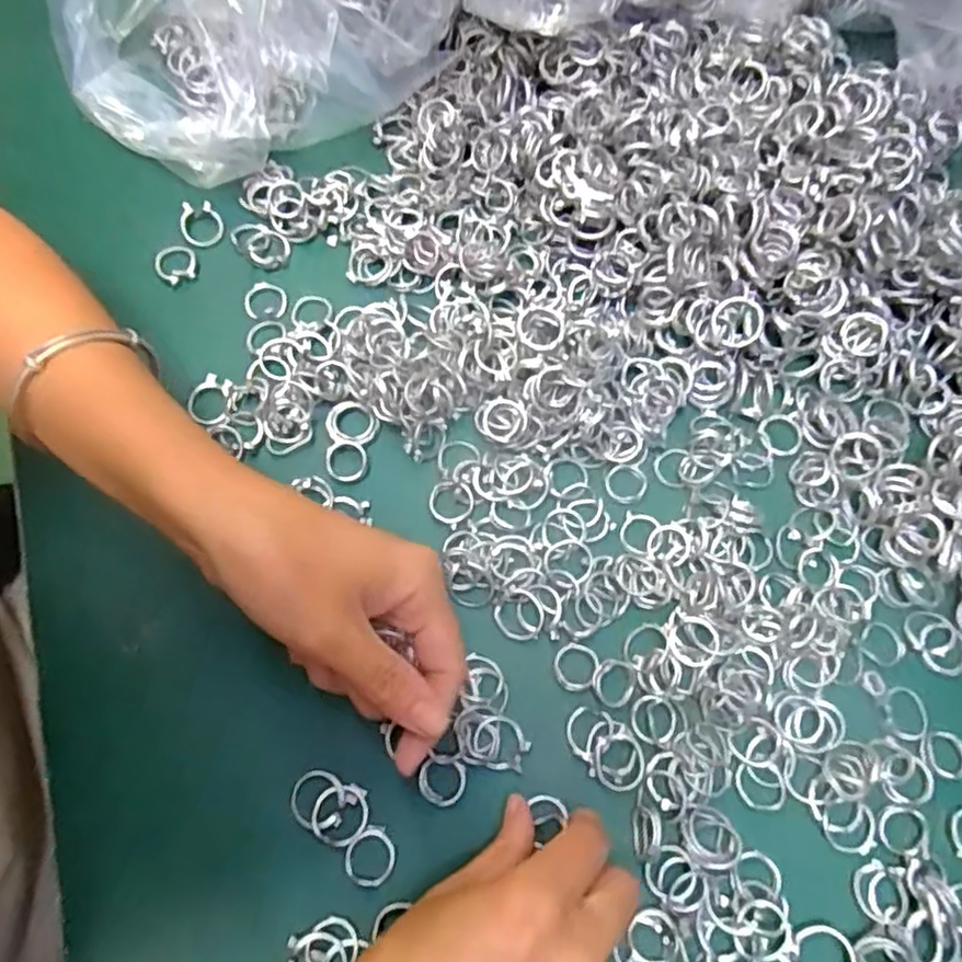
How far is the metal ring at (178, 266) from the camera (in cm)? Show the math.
Edges: (153, 266), (198, 266)
Real size ≈ 2.4 cm
Size in the image = 198 - 153 = 45 px
Focal length ≈ 750 px
Distance from the camera = focal length · real size / size in the image = 750 · 2.4 / 45 = 40.0 cm
